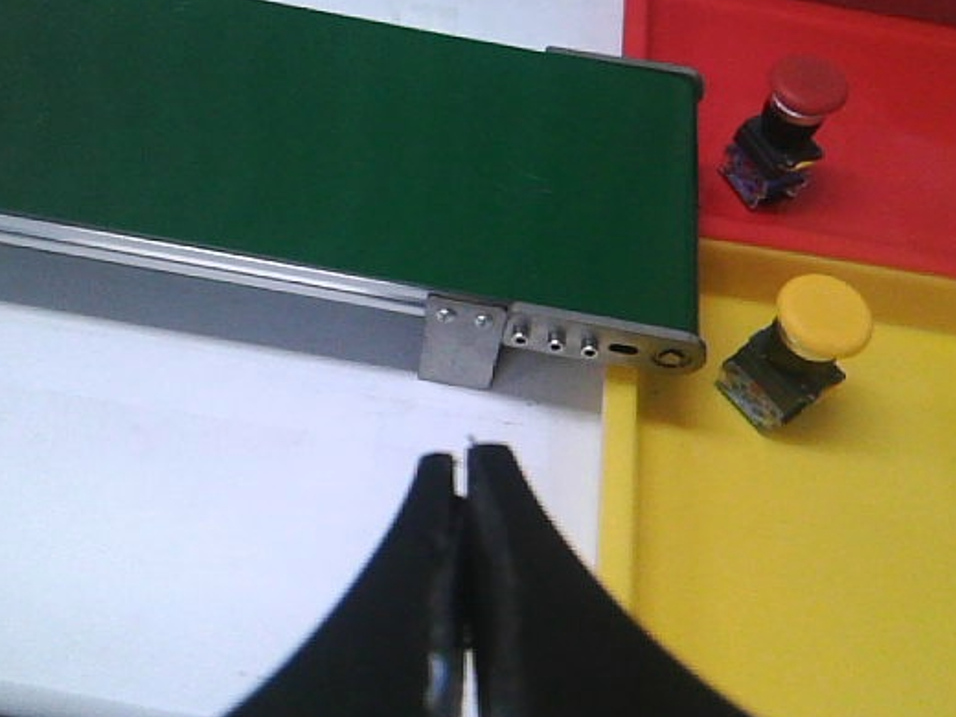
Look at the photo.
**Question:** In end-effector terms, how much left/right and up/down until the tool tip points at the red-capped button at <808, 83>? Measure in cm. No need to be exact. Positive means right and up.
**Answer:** [16, 0]

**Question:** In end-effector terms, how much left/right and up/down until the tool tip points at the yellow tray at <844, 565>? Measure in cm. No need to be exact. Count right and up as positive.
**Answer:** [16, -18]

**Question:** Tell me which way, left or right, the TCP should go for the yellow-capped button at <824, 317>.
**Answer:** right

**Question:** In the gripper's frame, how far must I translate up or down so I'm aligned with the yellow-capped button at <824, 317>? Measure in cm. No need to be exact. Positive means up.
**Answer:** -7

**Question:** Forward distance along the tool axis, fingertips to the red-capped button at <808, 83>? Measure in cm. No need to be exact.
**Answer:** 34

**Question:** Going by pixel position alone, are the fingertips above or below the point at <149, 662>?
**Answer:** above

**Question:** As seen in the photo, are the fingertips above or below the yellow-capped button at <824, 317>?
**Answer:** below

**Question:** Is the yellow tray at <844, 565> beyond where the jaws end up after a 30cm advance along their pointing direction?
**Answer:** no

